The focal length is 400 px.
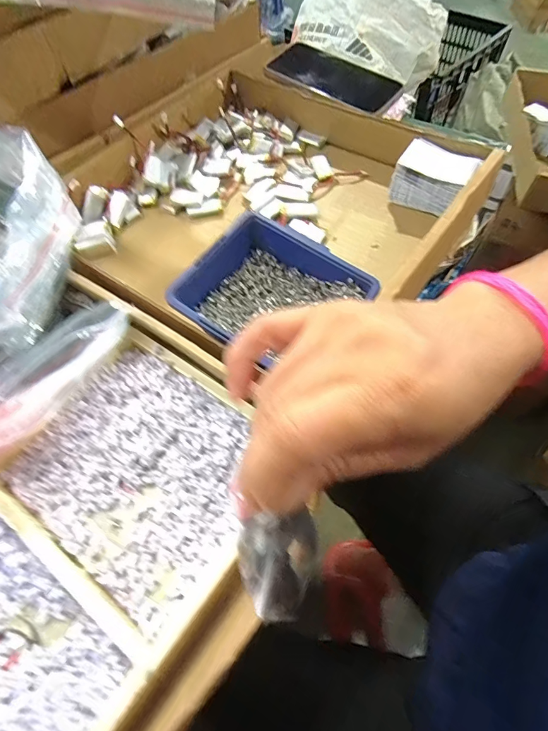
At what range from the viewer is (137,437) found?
31.3 cm

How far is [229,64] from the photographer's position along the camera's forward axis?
1.737ft

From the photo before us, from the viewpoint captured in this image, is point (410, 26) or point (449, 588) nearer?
point (449, 588)

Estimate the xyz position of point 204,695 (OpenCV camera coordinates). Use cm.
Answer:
(-3.8, 17.7, 21.5)

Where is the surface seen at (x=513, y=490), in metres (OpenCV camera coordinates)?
(0.269, 0.140, 0.449)

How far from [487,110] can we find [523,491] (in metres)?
1.206

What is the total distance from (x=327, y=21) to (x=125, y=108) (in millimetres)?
847

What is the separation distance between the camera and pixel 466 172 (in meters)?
0.427

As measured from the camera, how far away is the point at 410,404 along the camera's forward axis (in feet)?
0.418

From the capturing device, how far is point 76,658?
0.803ft

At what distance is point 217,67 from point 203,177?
18.2 centimetres

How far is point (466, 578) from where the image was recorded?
38.1cm

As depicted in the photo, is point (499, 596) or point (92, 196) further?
point (92, 196)

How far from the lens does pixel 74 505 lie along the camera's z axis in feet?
0.967

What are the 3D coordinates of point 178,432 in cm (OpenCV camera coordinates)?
(-7.3, 5.2, 30.7)

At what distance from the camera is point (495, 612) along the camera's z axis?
1.104 ft

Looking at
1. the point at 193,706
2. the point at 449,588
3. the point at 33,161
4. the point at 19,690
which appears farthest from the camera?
the point at 449,588

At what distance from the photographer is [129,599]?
26.0 centimetres

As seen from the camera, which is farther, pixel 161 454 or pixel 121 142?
pixel 121 142

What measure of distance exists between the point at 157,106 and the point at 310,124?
0.191m

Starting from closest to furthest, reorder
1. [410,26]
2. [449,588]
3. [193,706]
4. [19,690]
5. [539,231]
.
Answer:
[193,706]
[19,690]
[449,588]
[539,231]
[410,26]

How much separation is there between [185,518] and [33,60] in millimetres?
466

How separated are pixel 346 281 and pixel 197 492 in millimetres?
209
